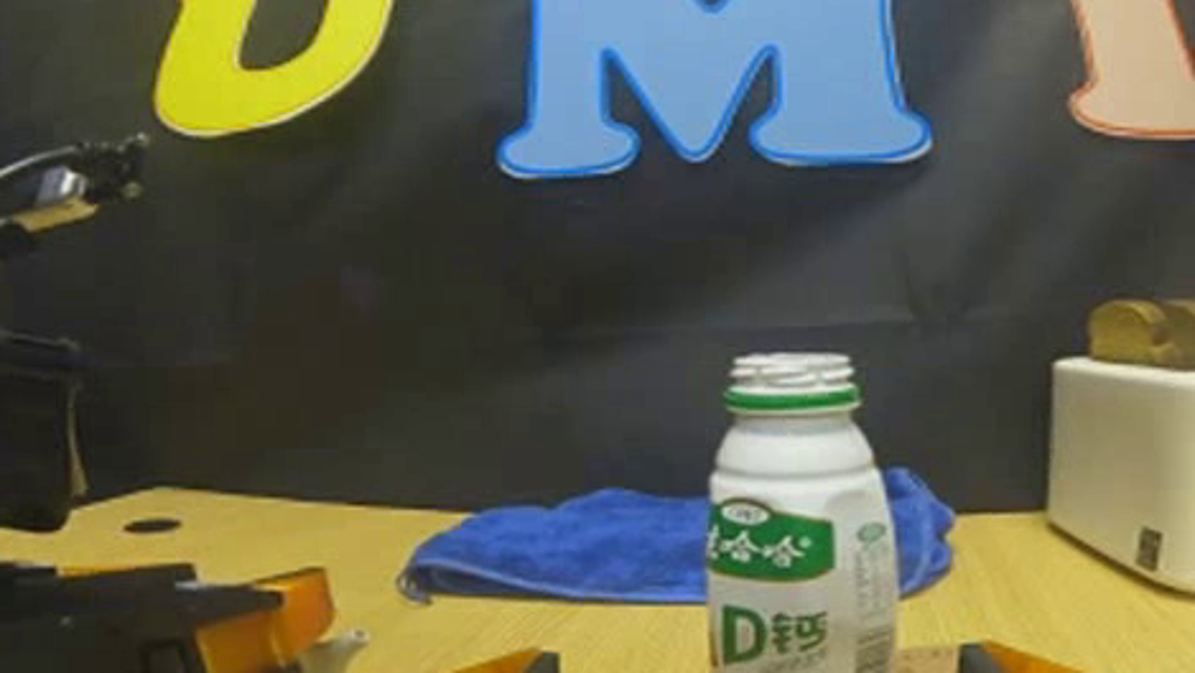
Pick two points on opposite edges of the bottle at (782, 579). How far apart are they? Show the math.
Actual size ≈ 6.2 cm
Edges: (704, 579), (898, 579)
Size in the image = 898 - 704 = 194 px
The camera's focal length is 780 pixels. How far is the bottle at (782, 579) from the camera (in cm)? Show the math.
Distance from the camera = focal length · actual size / size in the image = 780 · 6.2 / 194 = 24.9 cm
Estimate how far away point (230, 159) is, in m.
0.617
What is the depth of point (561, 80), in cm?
58.8
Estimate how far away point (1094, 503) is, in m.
0.503
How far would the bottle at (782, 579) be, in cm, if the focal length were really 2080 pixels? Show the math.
Distance from the camera = focal length · actual size / size in the image = 2080 · 6.2 / 194 = 66.5 cm
